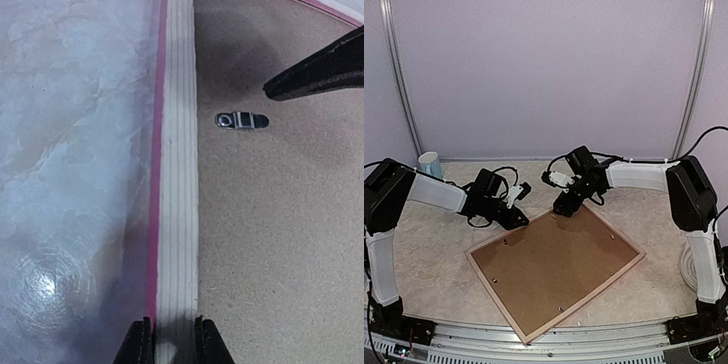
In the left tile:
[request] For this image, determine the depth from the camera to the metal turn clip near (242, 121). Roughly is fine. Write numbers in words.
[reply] One hundred forty millimetres.
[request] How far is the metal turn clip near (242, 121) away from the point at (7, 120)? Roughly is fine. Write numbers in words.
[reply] One hundred six millimetres.
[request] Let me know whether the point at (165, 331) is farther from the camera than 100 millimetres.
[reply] No.
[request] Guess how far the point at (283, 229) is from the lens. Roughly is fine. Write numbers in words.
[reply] One hundred twenty-eight millimetres.
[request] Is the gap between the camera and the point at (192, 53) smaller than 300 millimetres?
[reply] Yes.
